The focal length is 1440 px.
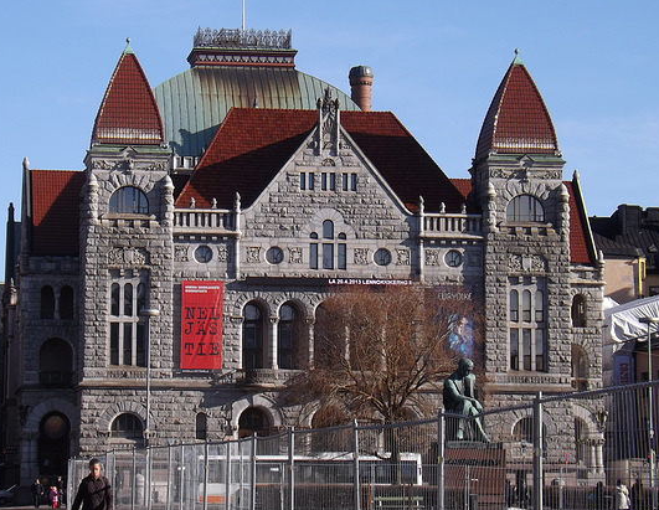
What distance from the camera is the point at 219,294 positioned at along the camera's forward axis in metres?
68.0

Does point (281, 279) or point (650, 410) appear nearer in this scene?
point (650, 410)

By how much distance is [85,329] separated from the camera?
6738 centimetres

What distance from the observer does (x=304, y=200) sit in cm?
6922

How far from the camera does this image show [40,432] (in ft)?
237

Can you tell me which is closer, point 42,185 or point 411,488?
point 411,488

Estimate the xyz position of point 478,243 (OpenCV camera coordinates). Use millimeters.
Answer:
(7194, -539, 69819)

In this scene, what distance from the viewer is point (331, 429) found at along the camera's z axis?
1978 centimetres

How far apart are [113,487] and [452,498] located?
22.8m

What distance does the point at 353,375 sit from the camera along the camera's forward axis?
61442 millimetres

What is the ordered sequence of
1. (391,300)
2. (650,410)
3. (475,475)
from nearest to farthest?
(650,410), (475,475), (391,300)

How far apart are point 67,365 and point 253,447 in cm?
5417

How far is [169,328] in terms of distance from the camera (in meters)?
67.7

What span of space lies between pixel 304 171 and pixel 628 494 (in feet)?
188

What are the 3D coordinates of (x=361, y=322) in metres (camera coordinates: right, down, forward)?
(1.42, 2.95, 63.63)

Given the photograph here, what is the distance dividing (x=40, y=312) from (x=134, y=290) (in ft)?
25.3

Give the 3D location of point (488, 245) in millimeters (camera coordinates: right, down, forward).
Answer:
(7639, -477, 69509)

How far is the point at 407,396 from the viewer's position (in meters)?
61.5

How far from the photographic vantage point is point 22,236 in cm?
7541

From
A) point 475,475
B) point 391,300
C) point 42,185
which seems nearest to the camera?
point 475,475

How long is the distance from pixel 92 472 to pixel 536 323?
47.0 m

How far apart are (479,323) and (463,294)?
5.11 ft

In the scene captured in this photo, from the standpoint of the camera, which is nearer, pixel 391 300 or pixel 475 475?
pixel 475 475
